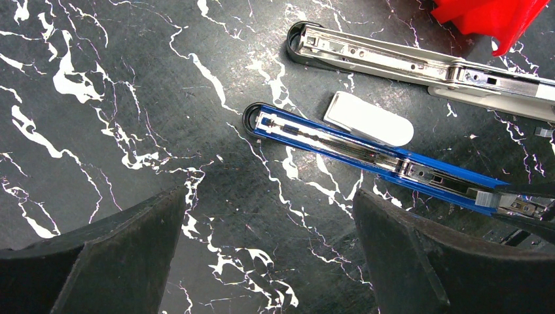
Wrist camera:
(1) please estimate depth for point (x=260, y=227)
Round it.
Solution: approximately 10 inches
(2) Does point (x=134, y=27) fall at a range of less than 20 inches from the camera? True or false?
Solution: true
(3) Please compute the straight-line distance between point (x=451, y=82) and point (x=219, y=33). Round it.
Solution: approximately 8 inches
